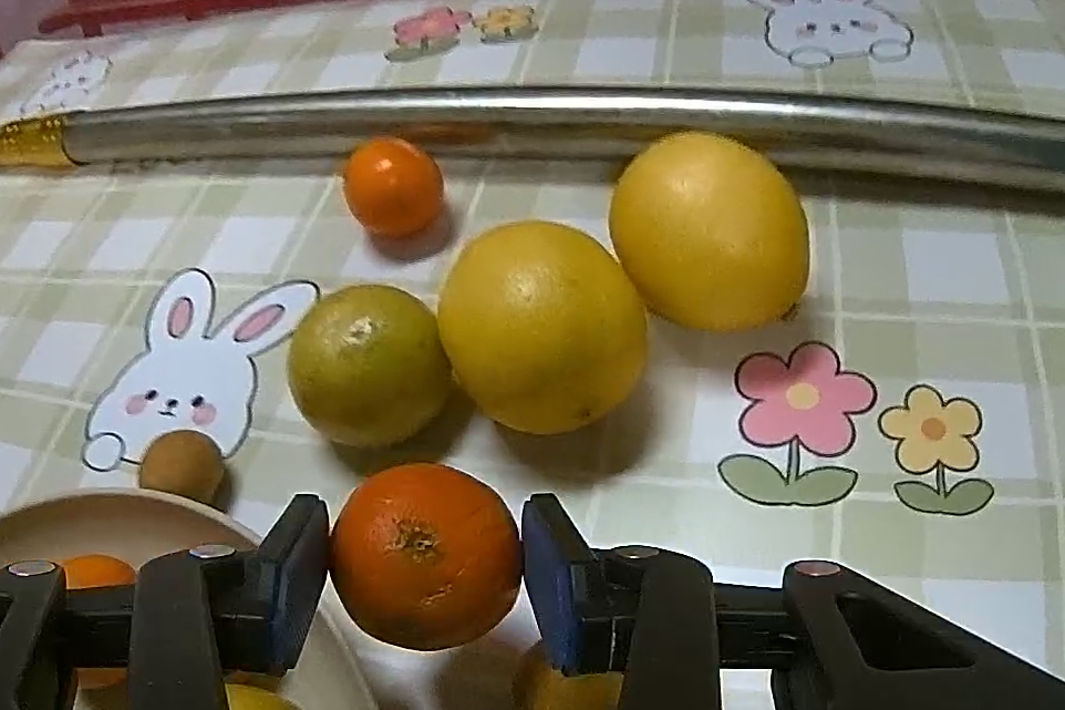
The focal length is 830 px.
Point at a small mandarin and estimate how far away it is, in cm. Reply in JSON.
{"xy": [394, 184], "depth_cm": 31.9}
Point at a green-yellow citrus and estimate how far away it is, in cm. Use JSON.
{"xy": [370, 361], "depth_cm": 24.8}
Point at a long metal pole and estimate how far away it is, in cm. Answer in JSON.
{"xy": [575, 117], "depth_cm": 31.9}
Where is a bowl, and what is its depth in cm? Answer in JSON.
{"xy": [110, 507], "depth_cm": 24.8}
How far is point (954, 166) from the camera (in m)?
0.260
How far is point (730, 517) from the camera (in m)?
0.222
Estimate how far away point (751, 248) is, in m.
0.228
